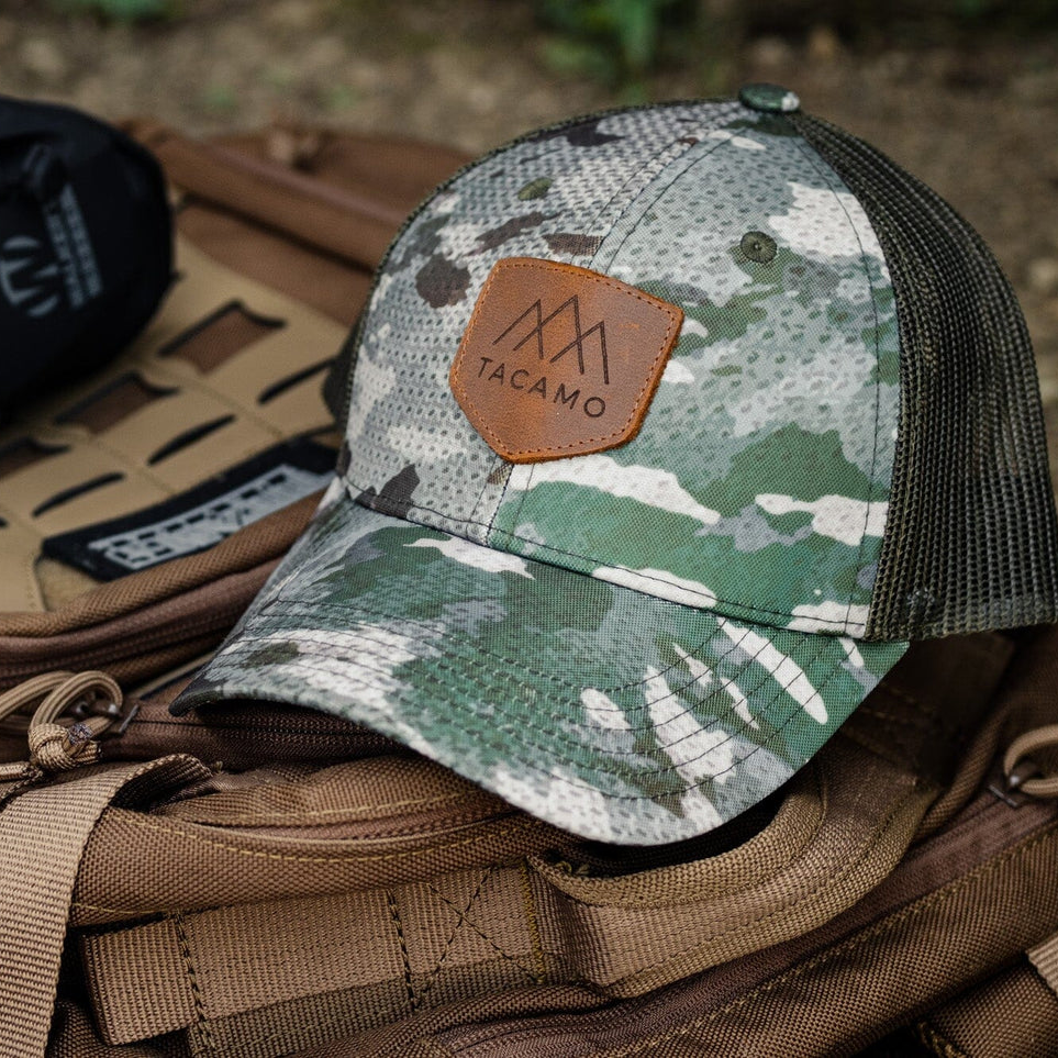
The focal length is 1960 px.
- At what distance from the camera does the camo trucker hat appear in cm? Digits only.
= 43.3
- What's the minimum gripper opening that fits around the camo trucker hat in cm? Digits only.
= 20.5
